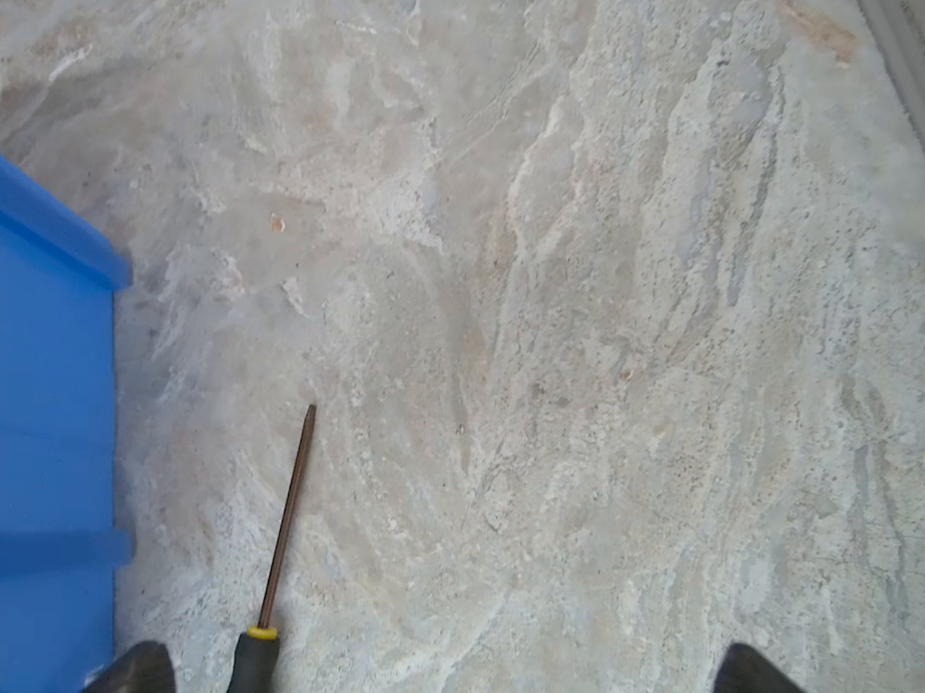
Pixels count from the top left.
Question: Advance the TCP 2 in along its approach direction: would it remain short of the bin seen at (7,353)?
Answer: Yep

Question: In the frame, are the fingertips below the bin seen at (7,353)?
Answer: Yep

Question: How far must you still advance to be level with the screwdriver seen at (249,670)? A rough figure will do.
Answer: 0.10 m

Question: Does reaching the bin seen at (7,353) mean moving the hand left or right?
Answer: Left

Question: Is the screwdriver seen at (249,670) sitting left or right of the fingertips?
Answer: Left

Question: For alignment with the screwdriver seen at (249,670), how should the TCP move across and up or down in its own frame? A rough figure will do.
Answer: 0.08 m left / 0.14 m down

